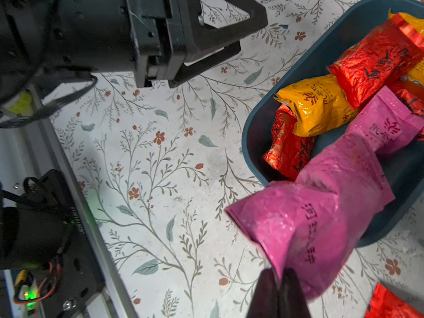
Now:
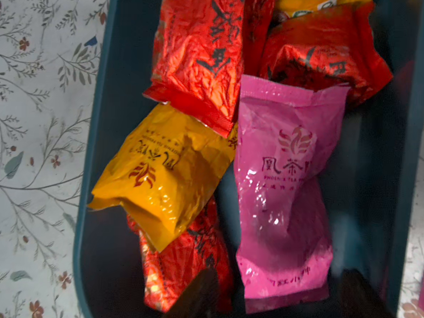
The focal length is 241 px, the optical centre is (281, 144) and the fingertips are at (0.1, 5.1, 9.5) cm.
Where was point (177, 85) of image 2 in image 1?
[345, 73]
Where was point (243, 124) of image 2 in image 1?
[372, 105]
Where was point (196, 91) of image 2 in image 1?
[352, 81]
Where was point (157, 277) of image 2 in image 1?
[279, 148]
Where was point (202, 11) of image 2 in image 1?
[379, 51]
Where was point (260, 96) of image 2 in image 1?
[385, 100]
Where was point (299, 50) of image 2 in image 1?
[410, 95]
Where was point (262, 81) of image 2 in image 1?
[391, 94]
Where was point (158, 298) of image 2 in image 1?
[273, 158]
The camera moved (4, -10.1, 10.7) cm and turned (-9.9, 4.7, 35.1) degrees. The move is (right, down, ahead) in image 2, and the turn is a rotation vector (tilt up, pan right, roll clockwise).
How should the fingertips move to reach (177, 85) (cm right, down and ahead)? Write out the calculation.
Match in image 1: (345, 73)
Lens distortion: small
Corrected for the turn = (345, 73) rotated by (9.9, -4.7, -35.1) degrees = (261, 8)
Shift in x = 261 - 177 = 84 px
Pixels from centre = 261 - 281 = -20 px
Depth = (focal length * move right - pixels from centre * move ahead) / shift = (241 * 4 - (-20) * 10.7) / 84 = (964 - (-214)) / 84 = 1178 / 84 = 14.0 cm
Right of the camera ≈ -6.0 cm
Down from the camera ≈ -3.2 cm
From the fingertips = (right, down, depth) - fingertips = (-6.0, -3.2, 14.0) - (0.1, 5.1, 9.5) = (-6.1, -8.3, 4.5) cm
Between the fingers? no
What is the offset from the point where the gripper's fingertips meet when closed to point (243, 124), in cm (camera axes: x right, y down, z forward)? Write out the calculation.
Match in image 1: (372, 105)
Lens distortion: small
Corrected for the turn = (372, 105) rotated by (9.9, -4.7, -35.1) degrees = (303, 22)
Shift in y = 22 - 124 = -102 px
Pixels from centre = 22 - 144 = -122 px
Depth = (focal length * move down - pixels from centre * move ahead) / shift = (241 * (-10.1) - (-122) * 10.7) / (-102) = (-2434.1 - (-1305.4)) / (-102) = -1128.7 / (-102) = 11.1 cm
Right of the camera = (x - centre x) * depth / focal length = (243 - 281) * 11.1 / 241 = -1.8 cm
Down from the camera = (y - centre y) * depth / focal length = (124 - 144) * 11.1 / 241 = -0.9 cm
From the fingertips = (right, down, depth) - fingertips = (-1.8, -0.9, 11.1) - (0.1, 5.1, 9.5) = (-1.9, -6.0, 1.6) cm
Between the fingers? no
